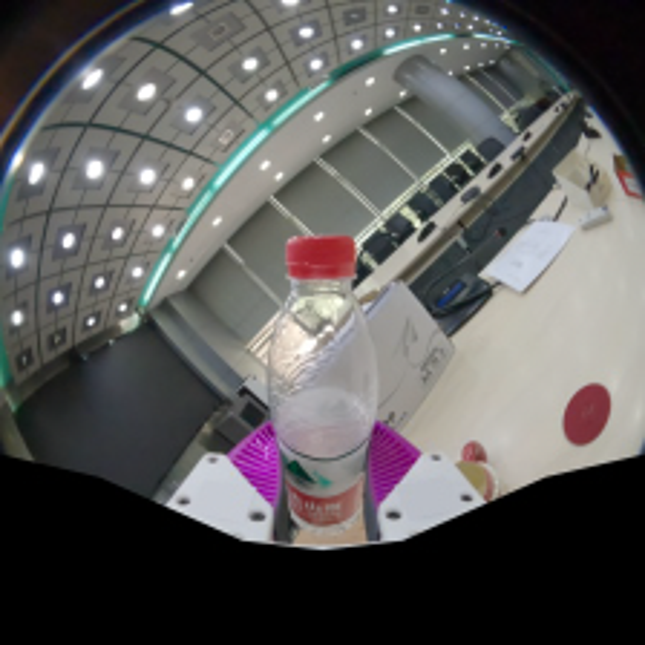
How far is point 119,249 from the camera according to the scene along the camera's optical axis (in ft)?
6.768

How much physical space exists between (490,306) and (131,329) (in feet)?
16.188

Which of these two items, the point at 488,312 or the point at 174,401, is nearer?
the point at 488,312

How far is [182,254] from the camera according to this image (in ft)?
12.034

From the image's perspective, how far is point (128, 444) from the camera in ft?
7.541

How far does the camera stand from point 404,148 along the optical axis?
4.582m

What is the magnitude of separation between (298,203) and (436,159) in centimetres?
350.8

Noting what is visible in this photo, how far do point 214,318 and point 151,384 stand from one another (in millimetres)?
2191

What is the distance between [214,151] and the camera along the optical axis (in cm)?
219.9

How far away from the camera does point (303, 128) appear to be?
10.094 feet

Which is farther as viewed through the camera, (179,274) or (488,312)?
(179,274)

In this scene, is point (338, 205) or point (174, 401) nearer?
point (174, 401)

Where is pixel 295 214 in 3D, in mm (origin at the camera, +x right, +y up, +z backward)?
(-608, 2238, -4939)

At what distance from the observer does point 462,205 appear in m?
1.617

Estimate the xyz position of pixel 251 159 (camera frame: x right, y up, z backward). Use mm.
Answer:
(-1028, 2299, -2937)

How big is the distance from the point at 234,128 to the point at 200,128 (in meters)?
0.558

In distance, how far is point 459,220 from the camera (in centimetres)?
151.3

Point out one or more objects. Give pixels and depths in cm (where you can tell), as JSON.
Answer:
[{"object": "clear plastic water bottle", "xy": [323, 390]}, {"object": "white tabletop", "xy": [565, 289]}, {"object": "red cap", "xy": [321, 260], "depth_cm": 9.3}]
